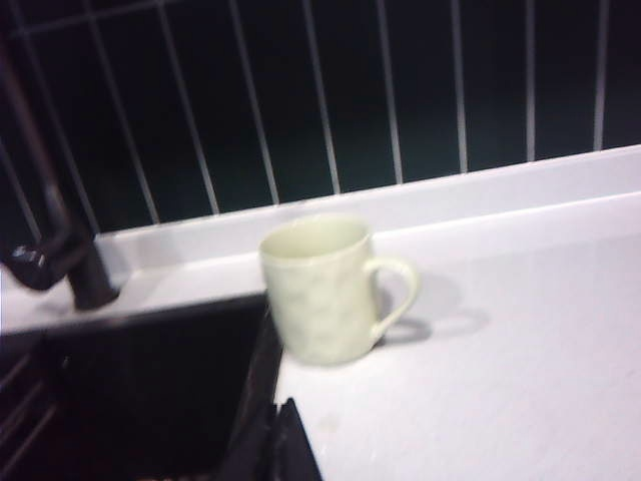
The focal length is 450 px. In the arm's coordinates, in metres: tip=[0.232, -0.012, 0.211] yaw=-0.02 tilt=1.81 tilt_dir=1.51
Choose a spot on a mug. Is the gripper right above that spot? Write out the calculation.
Mug: at (323, 289)
Where the gripper would land: below the picture
Error right in the picture: about -0.009 m
Error up in the picture: about 0.211 m
Picture right, in the arm's axes = (cos(yaw), sin(yaw)) = (cos(-0.02), sin(-0.02)) = (1.000, -0.020)
Picture up, in the arm's axes = (-sin(yaw), cos(yaw)) = (0.020, 1.000)
Move = error right * picture right + error up * picture up = -0.009 * (1.000, -0.020) + 0.211 * (0.020, 1.000) = (-0.005, 0.211) m
Goal = tip + move = (0.232, -0.012) + (-0.005, 0.211) = (0.227, 0.199) m
Distance to move = sqrt((-0.005)^2 + 0.211^2) = 0.211 m
Lined up (within 0.02 m)? 0.211 >= 0.02, so no
